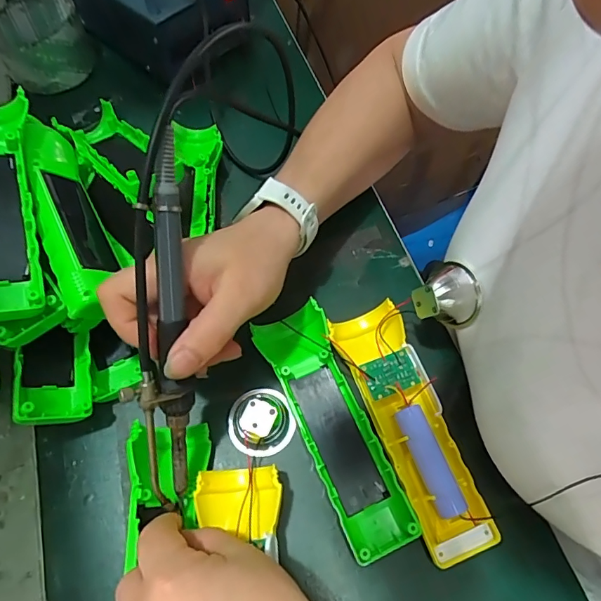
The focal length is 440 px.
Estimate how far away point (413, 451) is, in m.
0.277
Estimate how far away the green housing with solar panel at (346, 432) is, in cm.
29.4
